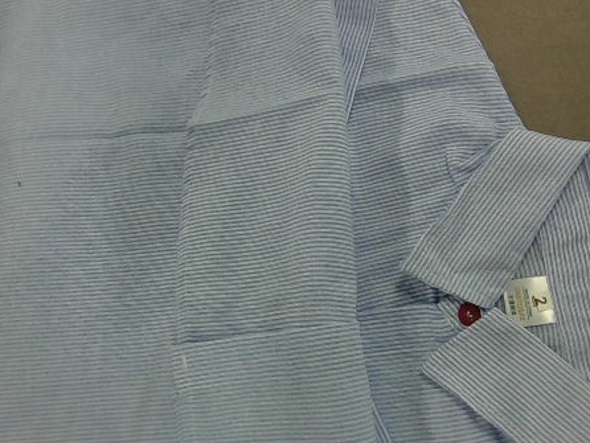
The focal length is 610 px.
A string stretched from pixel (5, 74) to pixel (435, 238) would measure 299 mm.
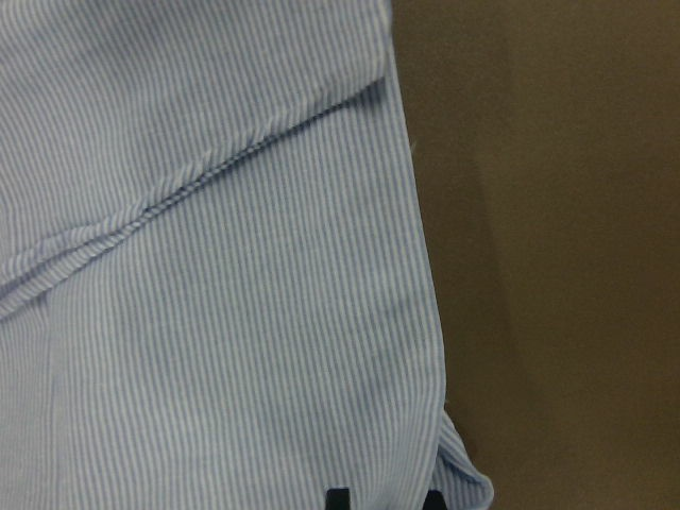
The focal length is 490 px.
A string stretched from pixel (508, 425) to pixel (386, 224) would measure 87 mm.
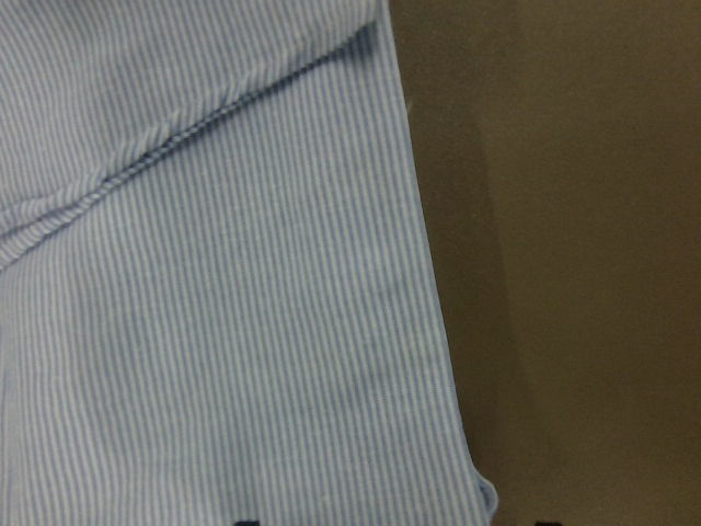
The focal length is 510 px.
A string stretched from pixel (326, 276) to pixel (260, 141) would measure 47 mm.
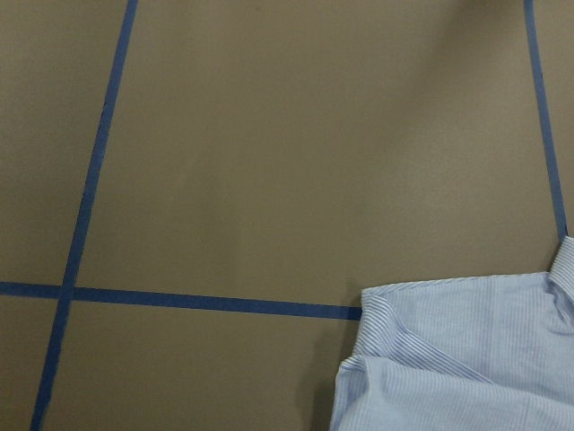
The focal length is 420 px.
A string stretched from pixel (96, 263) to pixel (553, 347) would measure 351 mm.
